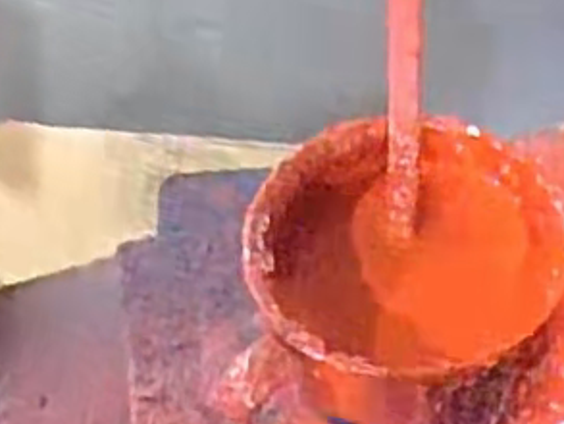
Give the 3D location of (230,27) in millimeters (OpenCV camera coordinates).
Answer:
(-64, -226, 1380)

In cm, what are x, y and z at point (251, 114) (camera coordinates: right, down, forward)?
(-3.8, -12.0, 138.0)

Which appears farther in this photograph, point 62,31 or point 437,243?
point 62,31

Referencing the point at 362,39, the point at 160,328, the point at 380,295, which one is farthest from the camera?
the point at 362,39

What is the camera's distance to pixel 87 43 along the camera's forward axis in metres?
1.40

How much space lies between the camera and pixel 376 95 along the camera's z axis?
1.35m

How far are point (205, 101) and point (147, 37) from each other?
107 mm

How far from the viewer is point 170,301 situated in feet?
1.89

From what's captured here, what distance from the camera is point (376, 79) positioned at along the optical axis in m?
1.35

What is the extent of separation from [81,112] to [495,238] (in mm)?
967

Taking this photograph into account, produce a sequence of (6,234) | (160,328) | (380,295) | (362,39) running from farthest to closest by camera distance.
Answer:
(362,39)
(6,234)
(160,328)
(380,295)

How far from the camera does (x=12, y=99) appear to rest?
1396 mm

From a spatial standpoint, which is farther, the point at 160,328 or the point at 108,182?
the point at 108,182

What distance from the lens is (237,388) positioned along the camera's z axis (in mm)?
435

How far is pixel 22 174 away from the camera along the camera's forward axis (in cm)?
113.5

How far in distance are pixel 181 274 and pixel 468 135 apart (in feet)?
0.56

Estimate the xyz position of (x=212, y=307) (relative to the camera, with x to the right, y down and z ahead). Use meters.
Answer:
(-0.035, 0.049, 0.570)

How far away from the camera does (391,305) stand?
1.570 feet

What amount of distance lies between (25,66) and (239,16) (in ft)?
0.90

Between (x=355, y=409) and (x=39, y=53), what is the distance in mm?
1040

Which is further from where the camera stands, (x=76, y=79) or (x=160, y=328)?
(x=76, y=79)

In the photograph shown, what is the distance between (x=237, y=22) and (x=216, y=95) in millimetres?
93

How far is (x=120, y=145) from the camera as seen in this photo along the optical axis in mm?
1152
